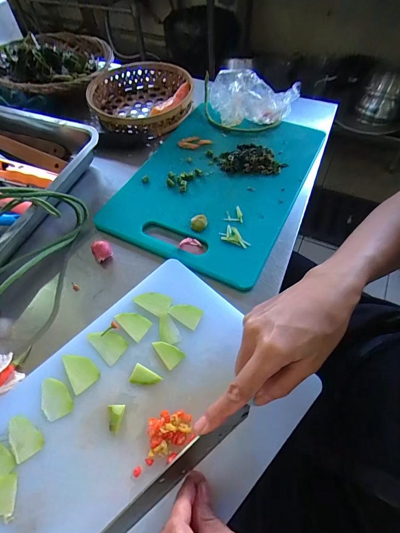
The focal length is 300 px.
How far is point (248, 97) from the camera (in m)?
0.496
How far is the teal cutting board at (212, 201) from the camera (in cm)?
48.5
